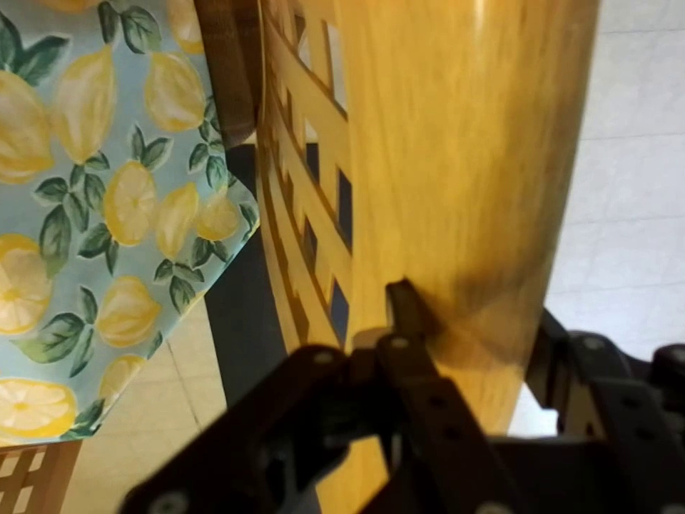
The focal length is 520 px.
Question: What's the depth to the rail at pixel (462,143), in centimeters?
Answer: Close to 12.2 centimeters.

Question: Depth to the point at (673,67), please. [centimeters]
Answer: About 104.9 centimeters.

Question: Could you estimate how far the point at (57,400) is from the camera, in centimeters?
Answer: Around 44.2 centimeters.

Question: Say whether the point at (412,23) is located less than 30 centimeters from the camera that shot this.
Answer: yep

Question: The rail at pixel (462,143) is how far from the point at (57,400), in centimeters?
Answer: Roughly 43.8 centimeters in a straight line.

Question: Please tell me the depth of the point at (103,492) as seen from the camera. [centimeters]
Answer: About 200.5 centimeters.

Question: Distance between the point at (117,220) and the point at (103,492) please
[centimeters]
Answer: ~190.5 centimeters

